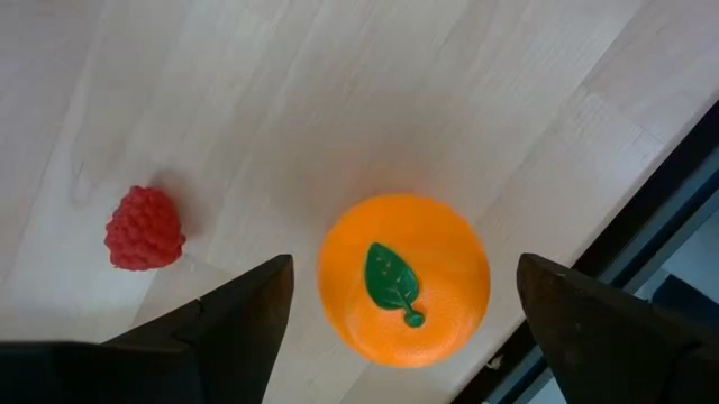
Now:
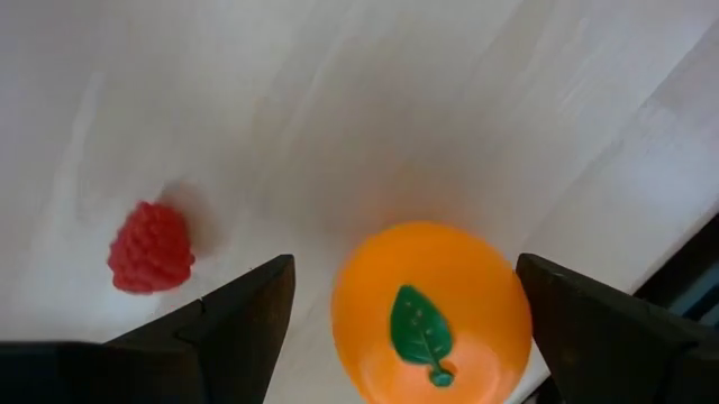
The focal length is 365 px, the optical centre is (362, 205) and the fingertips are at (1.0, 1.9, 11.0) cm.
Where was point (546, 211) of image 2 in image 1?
[499, 185]
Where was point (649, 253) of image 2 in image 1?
[588, 223]
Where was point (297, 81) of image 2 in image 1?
[273, 73]
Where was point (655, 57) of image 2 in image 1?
[584, 49]
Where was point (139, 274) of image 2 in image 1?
[137, 252]
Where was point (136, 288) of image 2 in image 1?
[134, 265]
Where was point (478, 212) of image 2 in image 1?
[439, 186]
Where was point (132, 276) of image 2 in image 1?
[129, 254]
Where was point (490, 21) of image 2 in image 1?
[444, 19]
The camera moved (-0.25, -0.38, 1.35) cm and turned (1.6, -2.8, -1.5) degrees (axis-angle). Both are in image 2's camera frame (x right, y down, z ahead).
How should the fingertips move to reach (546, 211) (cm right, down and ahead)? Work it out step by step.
In image 1: (499, 185)
Lens distortion: small
With the camera's turn undone = (499, 185) rotated by (-1.6, 2.8, 1.5) degrees = (520, 199)
Shift in x = 520 - 546 = -26 px
Pixels from centre = 520 - 362 = 158 px
Depth = (focal length × move right - pixels from centre × move ahead) / shift = (365 × (-0.25) - 158 × 1.35) / (-26) = (-91.25 - 213.3) / (-26) = -304.55 / (-26) = 11.7 cm
Right of the camera = (x - centre x) × depth / focal length = (546 - 362) × 11.7 / 365 = 5.9 cm
Down from the camera = (y - centre y) × depth / focal length = (211 - 205) × 11.7 / 365 = 0.2 cm
From the fingertips = (right, down, depth) - fingertips = (5.9, 0.2, 11.7) - (1.0, 1.9, 11.0) = (4.9, -1.7, 0.7) cm
If I closed now, would that point be between the fingertips? maybe
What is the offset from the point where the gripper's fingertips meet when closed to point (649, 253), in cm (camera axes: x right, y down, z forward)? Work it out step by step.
In image 1: (588, 223)
Lens distortion: small
With the camera's turn undone = (588, 223) rotated by (-1.6, 2.8, 1.5) degrees = (613, 240)
Shift in x = 613 - 649 = -36 px
Pixels from centre = 613 - 362 = 251 px
Depth = (focal length × move right - pixels from centre × move ahead) / shift = (365 × (-0.25) - 251 × 1.35) / (-36) = (-91.25 - 338.85) / (-36) = -430.1 / (-36) = 11.9 cm
Right of the camera = (x - centre x) × depth / focal length = (649 - 362) × 11.9 / 365 = 9.4 cm
Down from the camera = (y - centre y) × depth / focal length = (253 - 205) × 11.9 / 365 = 1.6 cm
From the fingertips = (right, down, depth) - fingertips = (9.4, 1.6, 11.9) - (1.0, 1.9, 11.0) = (8.4, -0.3, 0.9) cm
If I closed now, would that point be between the fingertips? no
